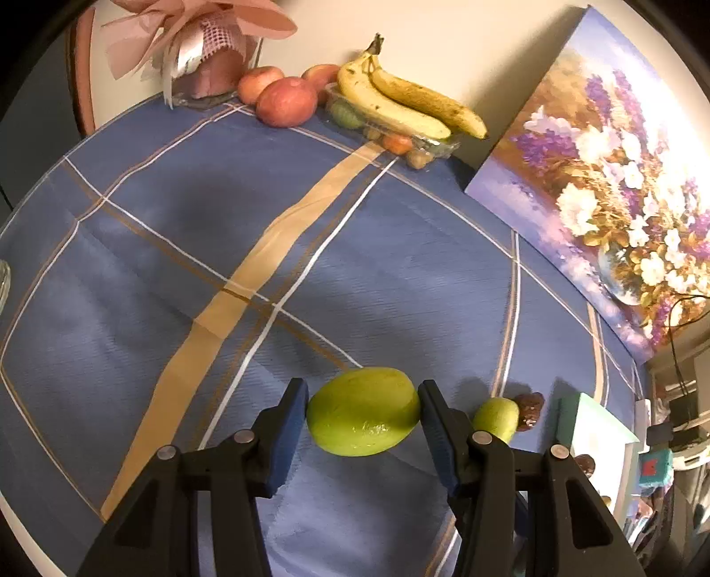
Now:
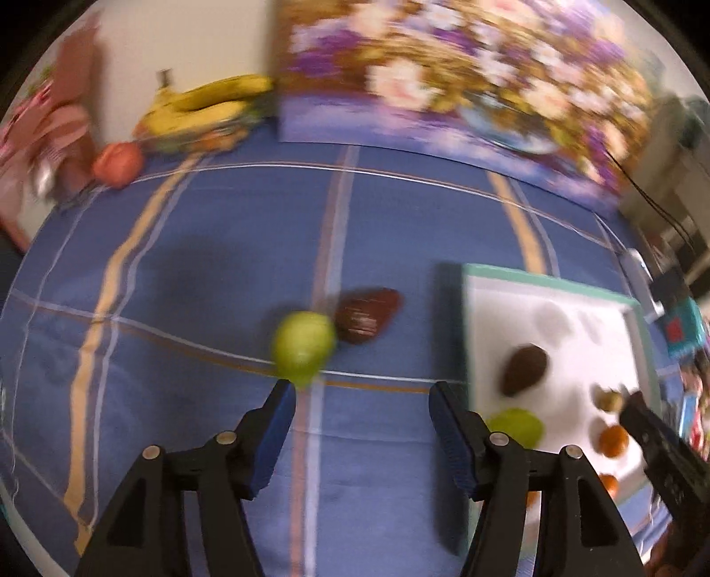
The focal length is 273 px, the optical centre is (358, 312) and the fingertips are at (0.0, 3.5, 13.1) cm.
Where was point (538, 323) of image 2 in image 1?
[590, 440]
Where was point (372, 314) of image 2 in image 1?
[536, 413]
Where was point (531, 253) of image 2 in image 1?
[599, 387]
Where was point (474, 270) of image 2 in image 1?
[582, 397]
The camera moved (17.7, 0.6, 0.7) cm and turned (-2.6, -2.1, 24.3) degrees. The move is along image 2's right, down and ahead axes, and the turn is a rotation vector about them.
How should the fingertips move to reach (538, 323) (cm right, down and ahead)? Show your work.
Match in image 1: (590, 440)
Lens distortion: too large to triangulate
Estimated depth ≈ 21.5 cm
Right of the camera ≈ 16.8 cm
Down from the camera ≈ 1.1 cm
Offset = (right, down, depth) - fingertips = (16.8, 1.1, 21.5) - (0.0, 3.5, 13.1) = (16.8, -2.4, 8.4) cm
Between the fingers? no
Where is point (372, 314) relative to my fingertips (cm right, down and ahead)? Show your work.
Match in image 1: (536, 413)
Lens distortion: too large to triangulate
Estimated depth ≈ 18.1 cm
Right of the camera = (x - centre x) * depth / focal length = (372 - 358) * 18.1 / 273 = 0.9 cm
Down from the camera = (y - centre y) * depth / focal length = (314 - 312) * 18.1 / 273 = 0.1 cm
Offset = (right, down, depth) - fingertips = (0.9, 0.1, 18.1) - (0.0, 3.5, 13.1) = (0.9, -3.4, 5.0) cm
Between the fingers? no
